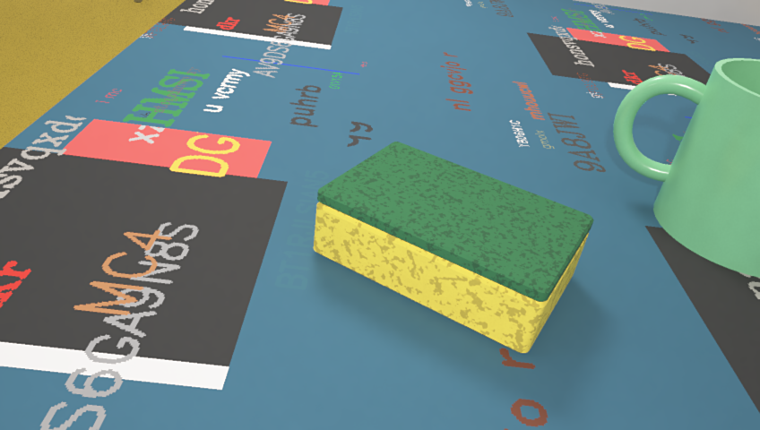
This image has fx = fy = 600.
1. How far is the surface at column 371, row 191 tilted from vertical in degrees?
90°
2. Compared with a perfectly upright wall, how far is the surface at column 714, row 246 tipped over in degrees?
0°
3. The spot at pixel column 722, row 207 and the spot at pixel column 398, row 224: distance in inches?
6.7 inches
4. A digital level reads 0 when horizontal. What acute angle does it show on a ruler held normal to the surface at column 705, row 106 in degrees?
0°
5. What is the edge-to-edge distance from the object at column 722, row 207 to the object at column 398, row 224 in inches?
3.1 inches
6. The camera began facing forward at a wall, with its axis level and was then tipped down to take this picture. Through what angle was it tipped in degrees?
33°
